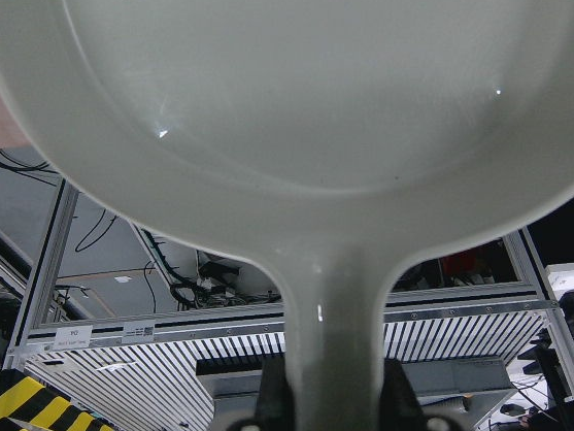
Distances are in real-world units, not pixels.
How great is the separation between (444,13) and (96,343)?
3.437 ft

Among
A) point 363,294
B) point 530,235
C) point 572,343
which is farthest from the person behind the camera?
point 530,235

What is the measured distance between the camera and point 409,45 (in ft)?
0.630

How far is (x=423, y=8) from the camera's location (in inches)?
7.39

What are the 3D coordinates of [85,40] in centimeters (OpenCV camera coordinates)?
(-7.7, -6.7, 18.4)

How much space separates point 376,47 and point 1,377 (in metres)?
1.171

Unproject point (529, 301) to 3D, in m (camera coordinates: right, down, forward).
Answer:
(0.520, 0.185, 1.018)

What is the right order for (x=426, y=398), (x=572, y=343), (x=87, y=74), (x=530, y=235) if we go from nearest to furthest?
1. (x=87, y=74)
2. (x=572, y=343)
3. (x=530, y=235)
4. (x=426, y=398)

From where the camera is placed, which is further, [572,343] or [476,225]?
[572,343]

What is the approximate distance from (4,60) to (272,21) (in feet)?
0.315

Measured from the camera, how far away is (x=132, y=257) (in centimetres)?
220.0

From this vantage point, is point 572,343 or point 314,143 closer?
point 314,143

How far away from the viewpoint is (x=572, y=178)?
14.5 cm

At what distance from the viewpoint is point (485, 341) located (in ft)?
3.751

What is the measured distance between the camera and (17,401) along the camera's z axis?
106.2 cm

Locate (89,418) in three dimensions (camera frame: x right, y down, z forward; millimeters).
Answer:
(-553, 566, 1347)

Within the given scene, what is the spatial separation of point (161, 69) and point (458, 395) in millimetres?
1234

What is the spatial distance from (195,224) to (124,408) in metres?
1.431

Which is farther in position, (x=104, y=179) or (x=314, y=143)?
(x=314, y=143)

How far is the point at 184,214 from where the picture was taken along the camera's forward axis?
6.55 inches

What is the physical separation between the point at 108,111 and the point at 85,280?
242.6 centimetres

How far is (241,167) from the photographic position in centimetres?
19.9

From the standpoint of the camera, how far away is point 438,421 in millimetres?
113
